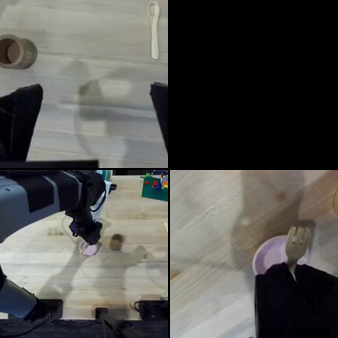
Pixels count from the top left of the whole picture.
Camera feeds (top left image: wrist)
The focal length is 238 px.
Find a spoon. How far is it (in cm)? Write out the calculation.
Position in the image: (154, 28)
Edge pixels: (152, 1), (152, 59)
Size in the image = 59 − 1 = 58 px
Physical size ≈ 11.2 cm
Distance = focal length × physical size / size in the image = 238 × 11.2 / 58 = 46.0 cm
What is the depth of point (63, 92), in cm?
46.0
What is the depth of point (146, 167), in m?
0.46
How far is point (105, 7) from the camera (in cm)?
46.4
